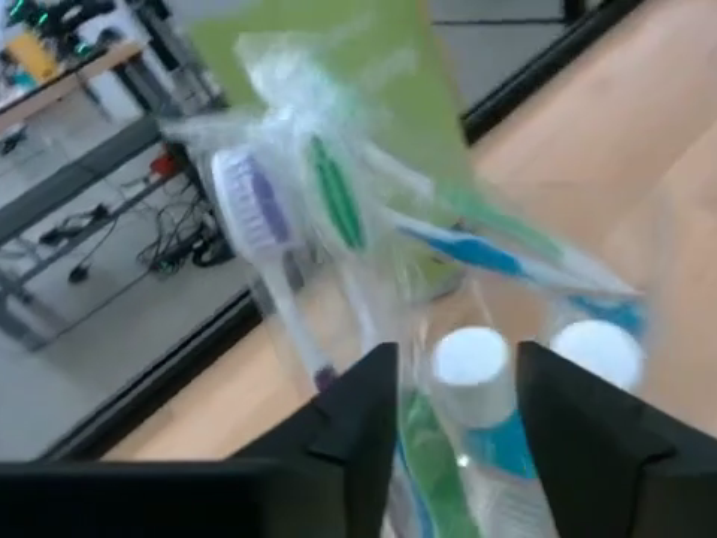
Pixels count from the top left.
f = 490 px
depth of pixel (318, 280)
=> 13.4 cm
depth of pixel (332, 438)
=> 6.4 cm
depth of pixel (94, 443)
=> 32.1 cm
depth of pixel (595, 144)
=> 33.5 cm
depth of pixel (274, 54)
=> 20.0 cm
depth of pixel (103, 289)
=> 260.5 cm
